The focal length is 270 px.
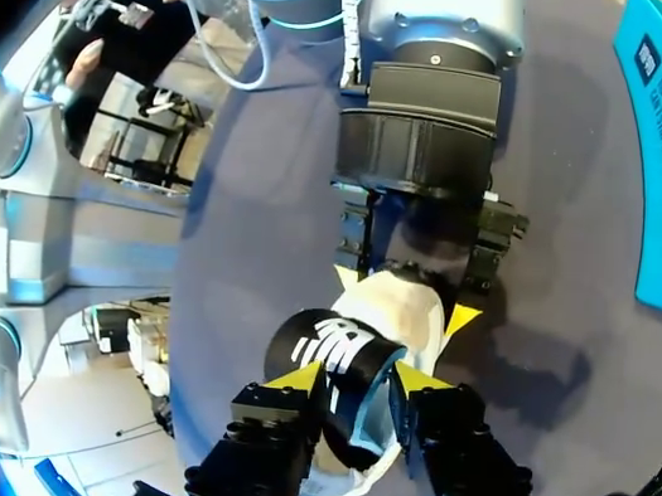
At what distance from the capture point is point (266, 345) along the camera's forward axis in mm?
308

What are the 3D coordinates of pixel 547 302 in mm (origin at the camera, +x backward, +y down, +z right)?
(-169, 45, 186)

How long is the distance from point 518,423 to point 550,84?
35.9 cm

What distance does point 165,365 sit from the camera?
1.854 meters

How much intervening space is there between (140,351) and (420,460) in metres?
2.472

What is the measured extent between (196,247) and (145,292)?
1.622 ft

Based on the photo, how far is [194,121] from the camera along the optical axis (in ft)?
6.378

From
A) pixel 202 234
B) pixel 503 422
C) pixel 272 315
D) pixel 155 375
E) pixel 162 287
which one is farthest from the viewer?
pixel 155 375

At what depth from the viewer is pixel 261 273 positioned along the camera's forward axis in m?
0.321

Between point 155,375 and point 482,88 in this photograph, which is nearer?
point 482,88

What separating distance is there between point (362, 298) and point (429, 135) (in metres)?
0.092

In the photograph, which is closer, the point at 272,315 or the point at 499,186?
the point at 499,186

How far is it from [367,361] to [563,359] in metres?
0.201

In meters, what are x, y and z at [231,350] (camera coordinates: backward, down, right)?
(-0.340, 0.143, -0.145)

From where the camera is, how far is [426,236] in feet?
0.756

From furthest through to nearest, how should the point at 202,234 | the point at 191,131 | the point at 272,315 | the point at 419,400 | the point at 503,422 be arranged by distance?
the point at 191,131
the point at 202,234
the point at 272,315
the point at 503,422
the point at 419,400

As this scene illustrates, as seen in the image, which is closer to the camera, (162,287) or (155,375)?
(162,287)

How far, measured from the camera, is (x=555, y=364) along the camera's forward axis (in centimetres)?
15.5

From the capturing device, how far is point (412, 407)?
7.5cm

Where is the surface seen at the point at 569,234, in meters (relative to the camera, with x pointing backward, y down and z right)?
(-0.164, -0.016, 0.208)

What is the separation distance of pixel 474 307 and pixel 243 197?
0.315 m

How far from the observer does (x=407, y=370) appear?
9.8cm

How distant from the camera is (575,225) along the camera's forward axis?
0.529 ft
